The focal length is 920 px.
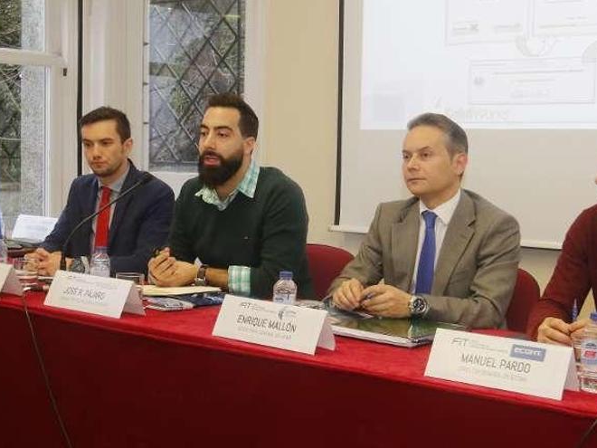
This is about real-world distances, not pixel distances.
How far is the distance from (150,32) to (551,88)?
8.05 ft

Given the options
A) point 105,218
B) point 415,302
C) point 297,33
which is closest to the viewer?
point 415,302

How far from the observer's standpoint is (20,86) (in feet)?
16.7

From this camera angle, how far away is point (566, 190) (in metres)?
3.60

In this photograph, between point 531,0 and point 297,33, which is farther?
point 297,33

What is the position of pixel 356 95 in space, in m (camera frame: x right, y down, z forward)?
(0.27, -0.59, 4.21)

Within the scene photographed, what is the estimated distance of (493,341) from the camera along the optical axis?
1.67 metres

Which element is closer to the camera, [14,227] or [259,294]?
[259,294]

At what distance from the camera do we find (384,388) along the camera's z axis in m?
1.76

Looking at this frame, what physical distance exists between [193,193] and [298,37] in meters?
1.45

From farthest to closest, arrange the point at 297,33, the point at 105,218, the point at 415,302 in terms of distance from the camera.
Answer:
1. the point at 297,33
2. the point at 105,218
3. the point at 415,302

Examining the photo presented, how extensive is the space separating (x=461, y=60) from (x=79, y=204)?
5.47 feet

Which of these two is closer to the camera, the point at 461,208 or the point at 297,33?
the point at 461,208

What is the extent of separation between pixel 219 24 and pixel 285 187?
1.99 meters

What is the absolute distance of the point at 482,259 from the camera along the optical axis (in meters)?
2.67

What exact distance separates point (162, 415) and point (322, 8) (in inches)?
105

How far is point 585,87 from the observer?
3510 millimetres

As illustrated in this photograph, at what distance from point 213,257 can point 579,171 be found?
1.48 meters

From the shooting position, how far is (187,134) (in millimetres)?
4990

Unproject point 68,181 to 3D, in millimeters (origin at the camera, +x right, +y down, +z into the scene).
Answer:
(-1302, -241, 5258)

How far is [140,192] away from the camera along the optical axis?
11.4 ft

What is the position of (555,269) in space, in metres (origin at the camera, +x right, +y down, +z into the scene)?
(0.70, 0.12, 2.47)

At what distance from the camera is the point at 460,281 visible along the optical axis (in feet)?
8.78
